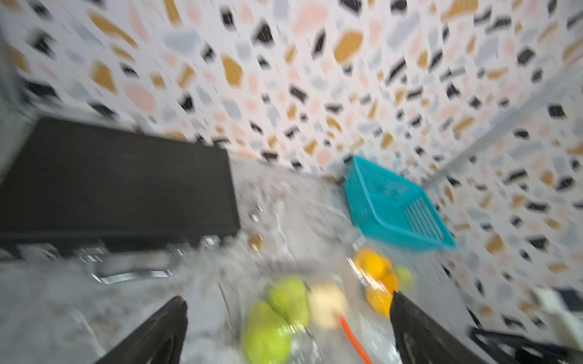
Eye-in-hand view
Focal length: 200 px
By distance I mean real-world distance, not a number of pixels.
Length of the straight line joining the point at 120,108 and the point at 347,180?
Roughly 0.626m
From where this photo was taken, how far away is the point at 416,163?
Roughly 0.768m
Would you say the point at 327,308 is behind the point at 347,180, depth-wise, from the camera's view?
No
